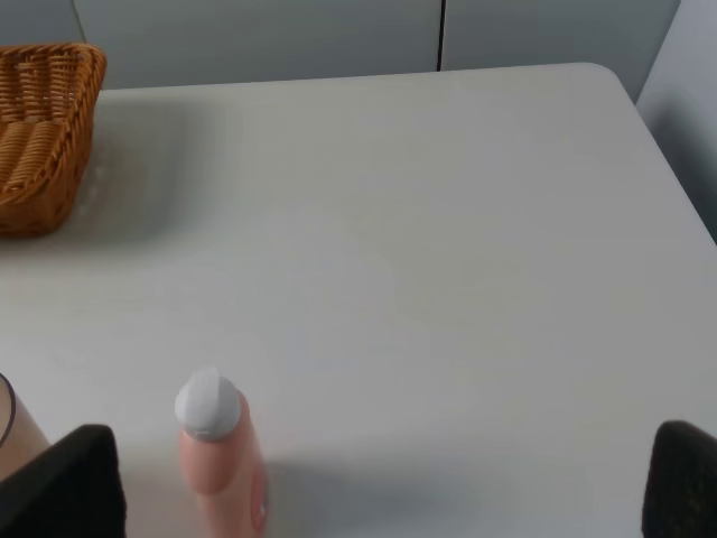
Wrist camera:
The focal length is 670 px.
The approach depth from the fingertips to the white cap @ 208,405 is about 16 cm.
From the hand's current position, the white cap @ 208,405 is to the left.
